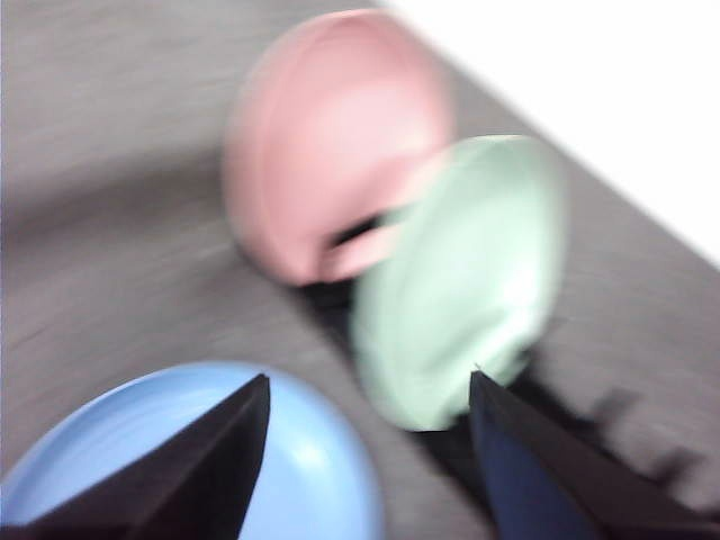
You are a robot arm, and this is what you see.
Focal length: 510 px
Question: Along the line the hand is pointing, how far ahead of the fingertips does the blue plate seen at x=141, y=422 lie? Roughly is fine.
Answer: Only counting the approach direction, the blue plate seen at x=141, y=422 is forward of the fingertip plane by 0.16m.

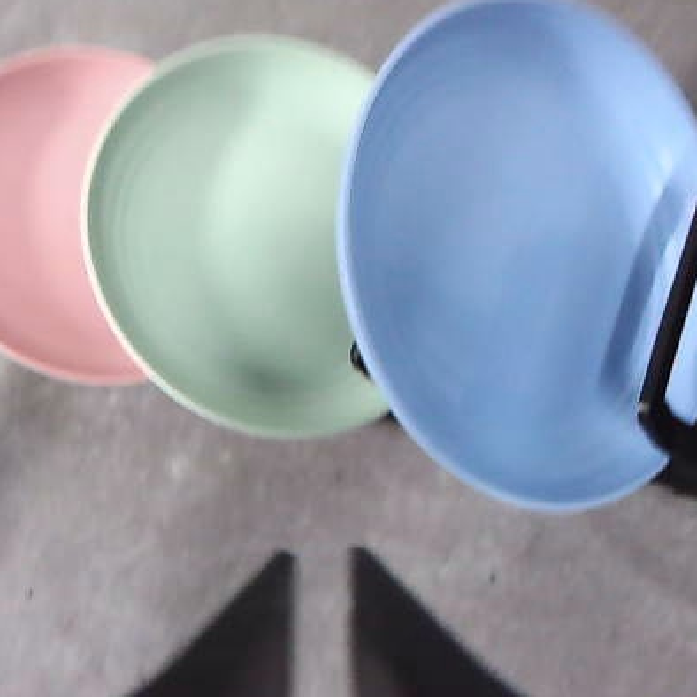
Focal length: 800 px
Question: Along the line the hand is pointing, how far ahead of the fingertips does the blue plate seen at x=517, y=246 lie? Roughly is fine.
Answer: Only counting the approach direction, the blue plate seen at x=517, y=246 is forward of the fingertip plane by 0.23m.

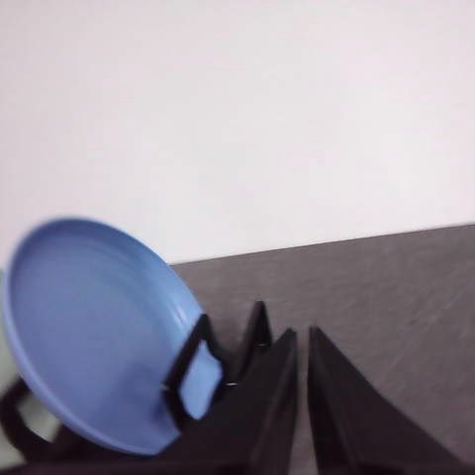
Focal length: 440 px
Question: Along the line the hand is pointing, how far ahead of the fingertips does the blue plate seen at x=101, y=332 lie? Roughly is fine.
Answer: Only counting the approach direction, the blue plate seen at x=101, y=332 is forward of the fingertip plane by 0.20m.

